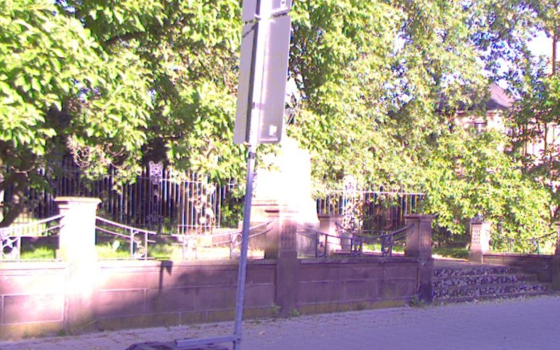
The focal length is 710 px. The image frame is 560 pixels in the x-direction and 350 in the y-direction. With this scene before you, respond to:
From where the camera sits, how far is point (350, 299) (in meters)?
10.6

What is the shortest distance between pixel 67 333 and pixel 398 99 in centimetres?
3250

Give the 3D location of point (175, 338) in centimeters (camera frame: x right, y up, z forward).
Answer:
(-114, -173, 766)

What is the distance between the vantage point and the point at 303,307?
394 inches

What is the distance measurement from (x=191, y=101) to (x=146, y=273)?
2055 millimetres

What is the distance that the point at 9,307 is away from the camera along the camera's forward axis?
747 cm

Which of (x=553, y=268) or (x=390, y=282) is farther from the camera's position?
(x=553, y=268)

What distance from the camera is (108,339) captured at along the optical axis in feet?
24.6

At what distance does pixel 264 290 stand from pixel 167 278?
4.95 feet

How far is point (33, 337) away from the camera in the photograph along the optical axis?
7.49 metres

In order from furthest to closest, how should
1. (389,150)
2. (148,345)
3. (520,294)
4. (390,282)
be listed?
(389,150)
(520,294)
(390,282)
(148,345)

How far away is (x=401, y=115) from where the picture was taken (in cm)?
3955

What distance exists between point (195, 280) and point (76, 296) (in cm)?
159

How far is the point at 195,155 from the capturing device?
8.19 m

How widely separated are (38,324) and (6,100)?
2644mm

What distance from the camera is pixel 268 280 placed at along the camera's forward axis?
9.63 metres

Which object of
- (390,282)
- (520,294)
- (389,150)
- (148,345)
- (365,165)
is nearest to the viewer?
(148,345)

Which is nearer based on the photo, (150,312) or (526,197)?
(150,312)

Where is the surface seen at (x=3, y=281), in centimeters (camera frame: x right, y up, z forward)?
(-288, -108, 745)

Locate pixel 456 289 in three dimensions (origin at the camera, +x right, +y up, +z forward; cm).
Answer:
(324, -201, 1268)

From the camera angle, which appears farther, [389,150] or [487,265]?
[389,150]

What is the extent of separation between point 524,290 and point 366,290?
15.2ft

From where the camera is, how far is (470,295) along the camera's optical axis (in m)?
12.5
